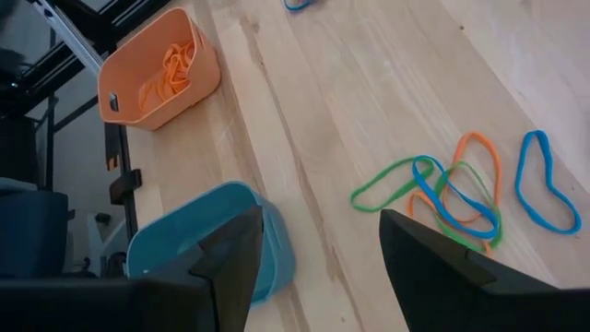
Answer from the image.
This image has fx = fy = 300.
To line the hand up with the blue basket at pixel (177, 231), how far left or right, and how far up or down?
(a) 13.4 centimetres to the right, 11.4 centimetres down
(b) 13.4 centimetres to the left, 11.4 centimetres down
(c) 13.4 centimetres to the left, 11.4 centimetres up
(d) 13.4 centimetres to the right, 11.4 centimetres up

b

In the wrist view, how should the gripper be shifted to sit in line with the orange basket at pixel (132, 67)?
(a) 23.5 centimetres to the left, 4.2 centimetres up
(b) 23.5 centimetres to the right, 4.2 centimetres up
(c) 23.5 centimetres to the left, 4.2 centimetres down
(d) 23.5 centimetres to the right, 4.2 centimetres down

a

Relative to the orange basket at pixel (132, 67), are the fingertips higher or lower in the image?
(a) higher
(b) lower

b

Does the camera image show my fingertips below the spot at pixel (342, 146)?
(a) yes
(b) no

a

